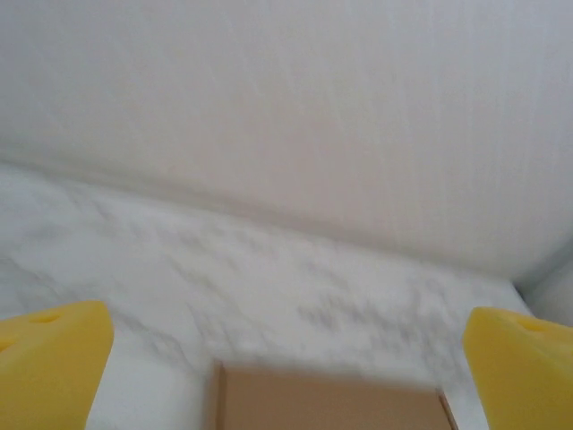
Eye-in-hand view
When you look at this photo, can you tell me which of the two, point (231, 374) or point (443, 103), is positioned farther away from the camera that took it? Answer in a sentence.

Point (443, 103) sits farther back.

What's the depth of point (146, 295) in this frame? Answer in a sentence.

It's about 43.3 centimeters away.

Check which of point (166, 190) and point (282, 42) is farther from the camera. Answer in a sentence.

Point (166, 190) is the farther one.

Looking at this photo, is point (320, 64) or point (282, 276) farther from where the picture was taken? Answer in a sentence.

Point (282, 276) is the more distant one.

How far do you reckon point (282, 42) is from point (282, 276)? Answer in a sentence.

They're about 33.0 centimeters apart.

